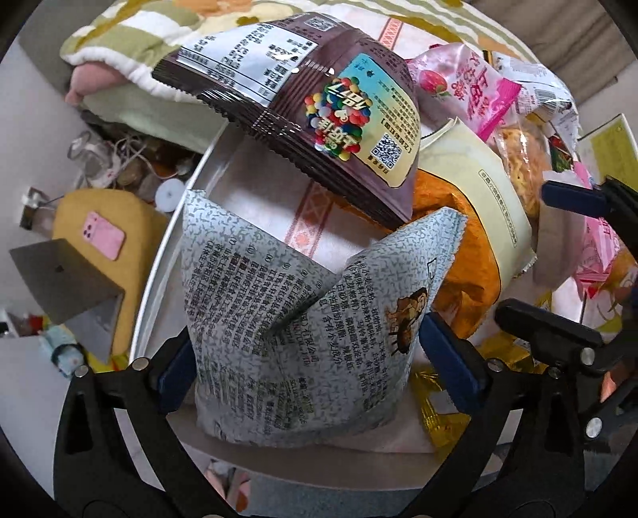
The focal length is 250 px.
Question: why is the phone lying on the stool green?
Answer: the phone on the stool is actually pink, not green.

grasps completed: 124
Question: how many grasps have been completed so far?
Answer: 124 grasps have been completed.

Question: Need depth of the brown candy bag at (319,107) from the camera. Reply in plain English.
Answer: It's about 7.9 cm away.

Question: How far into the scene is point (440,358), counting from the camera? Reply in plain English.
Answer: 7.9 cm from the camera.

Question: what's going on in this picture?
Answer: a black gripper hovers over a white tray piled with colorful snack packets, with a pink phone and a laptop on a yellow-brown stool off to the left.

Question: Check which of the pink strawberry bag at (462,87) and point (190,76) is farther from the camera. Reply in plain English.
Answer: That's the pink strawberry bag at (462,87).

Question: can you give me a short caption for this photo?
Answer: a robot gripper reaches over a white tray full of snack bags.

